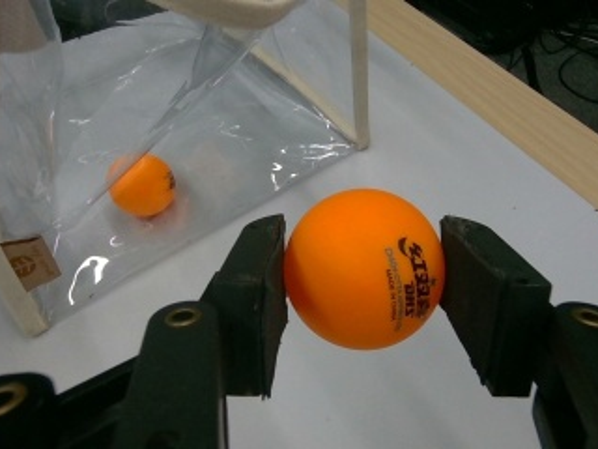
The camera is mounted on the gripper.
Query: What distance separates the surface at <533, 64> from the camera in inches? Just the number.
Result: 54.8
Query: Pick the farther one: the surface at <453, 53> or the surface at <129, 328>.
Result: surface at <453, 53>
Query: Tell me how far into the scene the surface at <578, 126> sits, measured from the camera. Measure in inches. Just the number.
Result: 13.8
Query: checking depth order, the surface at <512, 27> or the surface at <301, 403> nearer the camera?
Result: surface at <301, 403>
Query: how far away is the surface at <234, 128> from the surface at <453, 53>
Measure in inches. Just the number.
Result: 9.9
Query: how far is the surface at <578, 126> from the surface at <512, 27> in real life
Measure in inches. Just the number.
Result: 50.1
